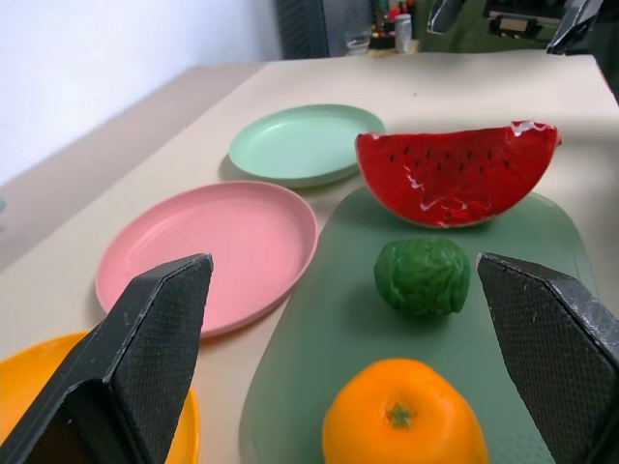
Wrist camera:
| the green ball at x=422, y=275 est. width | 2.3 inches |
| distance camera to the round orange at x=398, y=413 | 6.2 inches |
